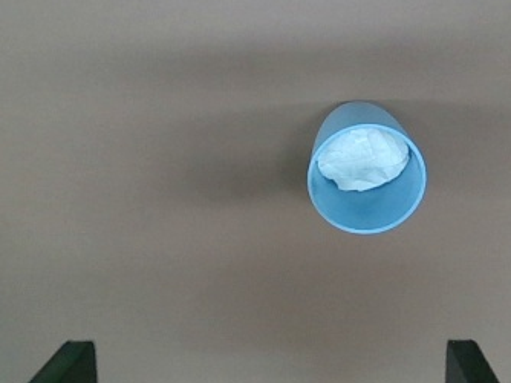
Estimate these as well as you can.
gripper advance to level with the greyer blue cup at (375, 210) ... 265 millimeters
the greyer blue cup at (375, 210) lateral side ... right
